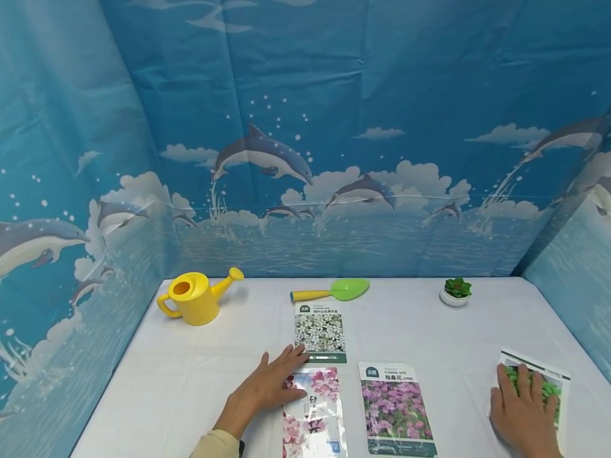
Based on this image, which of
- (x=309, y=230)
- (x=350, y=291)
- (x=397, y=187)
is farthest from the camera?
(x=350, y=291)

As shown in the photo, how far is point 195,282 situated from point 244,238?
0.537ft

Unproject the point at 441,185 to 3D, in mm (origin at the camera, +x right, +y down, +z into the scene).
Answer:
(272, -98, 630)

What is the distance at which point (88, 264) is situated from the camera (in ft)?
1.678

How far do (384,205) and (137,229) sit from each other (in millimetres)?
562

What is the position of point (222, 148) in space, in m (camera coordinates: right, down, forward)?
(-0.153, -0.165, 0.549)

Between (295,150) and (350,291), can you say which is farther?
(350,291)

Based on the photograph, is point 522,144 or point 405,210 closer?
point 522,144

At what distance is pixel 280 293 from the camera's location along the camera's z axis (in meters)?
0.826

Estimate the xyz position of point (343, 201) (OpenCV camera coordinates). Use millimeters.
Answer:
(81, -64, 651)

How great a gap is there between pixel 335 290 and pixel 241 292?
0.851 feet

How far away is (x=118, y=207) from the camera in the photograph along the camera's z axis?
1.986 ft

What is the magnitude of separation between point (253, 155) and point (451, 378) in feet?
2.049

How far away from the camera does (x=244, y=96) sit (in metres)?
0.487

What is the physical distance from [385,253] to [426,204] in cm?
19.0

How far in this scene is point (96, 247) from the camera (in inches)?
20.78

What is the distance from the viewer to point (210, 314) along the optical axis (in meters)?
0.748

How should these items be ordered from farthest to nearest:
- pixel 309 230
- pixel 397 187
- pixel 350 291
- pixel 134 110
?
pixel 350 291, pixel 309 230, pixel 397 187, pixel 134 110

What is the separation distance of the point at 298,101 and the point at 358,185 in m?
0.222

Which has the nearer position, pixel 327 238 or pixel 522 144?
pixel 522 144

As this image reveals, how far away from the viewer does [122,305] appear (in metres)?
0.638

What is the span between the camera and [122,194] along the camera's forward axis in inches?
24.00

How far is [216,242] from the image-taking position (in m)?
0.744
